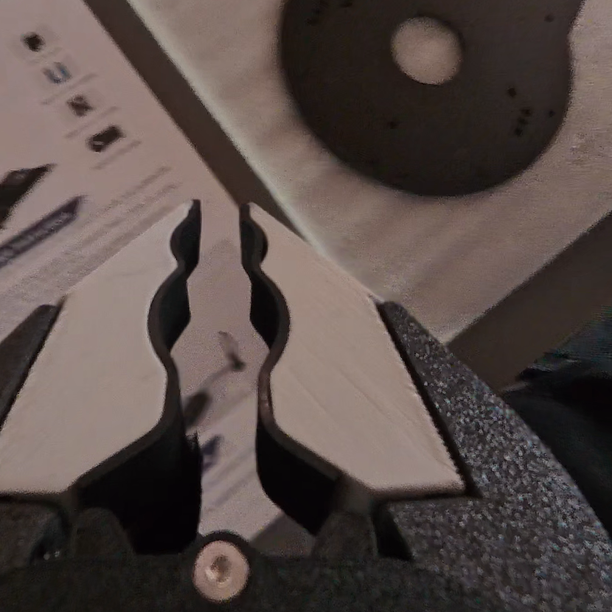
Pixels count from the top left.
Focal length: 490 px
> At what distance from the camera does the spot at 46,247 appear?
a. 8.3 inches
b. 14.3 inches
a. 8.3 inches
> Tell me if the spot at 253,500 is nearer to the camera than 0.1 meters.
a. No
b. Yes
a. No
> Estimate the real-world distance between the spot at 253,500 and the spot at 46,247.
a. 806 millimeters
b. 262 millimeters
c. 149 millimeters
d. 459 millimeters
c. 149 millimeters
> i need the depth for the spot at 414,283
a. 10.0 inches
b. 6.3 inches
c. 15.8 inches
a. 10.0 inches
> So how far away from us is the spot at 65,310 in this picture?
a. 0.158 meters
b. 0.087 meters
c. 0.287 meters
b. 0.087 meters
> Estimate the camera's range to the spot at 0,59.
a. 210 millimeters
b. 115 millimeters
a. 210 millimeters
